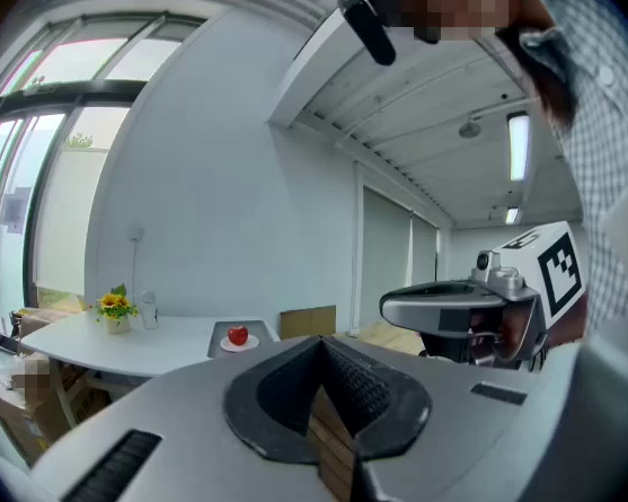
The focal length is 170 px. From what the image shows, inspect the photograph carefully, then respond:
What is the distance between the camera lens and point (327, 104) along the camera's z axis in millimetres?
1384

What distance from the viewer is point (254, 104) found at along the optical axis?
122.5cm

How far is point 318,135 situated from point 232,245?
1.355m

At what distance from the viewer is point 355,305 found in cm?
177.8

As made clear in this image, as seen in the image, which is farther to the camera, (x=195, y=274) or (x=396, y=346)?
(x=396, y=346)

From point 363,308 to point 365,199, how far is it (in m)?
1.467

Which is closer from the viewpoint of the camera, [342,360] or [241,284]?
[342,360]

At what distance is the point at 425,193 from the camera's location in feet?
9.278

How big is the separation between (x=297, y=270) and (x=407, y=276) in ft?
7.603

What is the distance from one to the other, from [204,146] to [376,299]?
8.364 ft

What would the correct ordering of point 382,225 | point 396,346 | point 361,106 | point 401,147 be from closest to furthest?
point 396,346 → point 361,106 → point 401,147 → point 382,225

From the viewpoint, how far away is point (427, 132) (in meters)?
1.484

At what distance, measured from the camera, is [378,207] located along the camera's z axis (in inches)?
93.15

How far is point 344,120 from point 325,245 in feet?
4.519

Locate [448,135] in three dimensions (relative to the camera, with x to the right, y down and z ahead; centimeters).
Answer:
(152.5, -133.2, 142.7)

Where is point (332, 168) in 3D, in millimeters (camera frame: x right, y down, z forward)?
(188, -869, 1690)

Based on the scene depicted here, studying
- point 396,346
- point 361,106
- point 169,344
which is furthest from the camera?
point 361,106

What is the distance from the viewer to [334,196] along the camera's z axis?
1687mm

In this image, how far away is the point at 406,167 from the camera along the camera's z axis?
7.204ft

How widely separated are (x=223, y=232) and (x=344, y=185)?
1.312 m

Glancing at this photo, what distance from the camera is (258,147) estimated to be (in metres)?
1.260

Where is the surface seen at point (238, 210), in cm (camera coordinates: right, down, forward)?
(-55.2, -29.9, 117.4)

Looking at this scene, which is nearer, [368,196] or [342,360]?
[342,360]
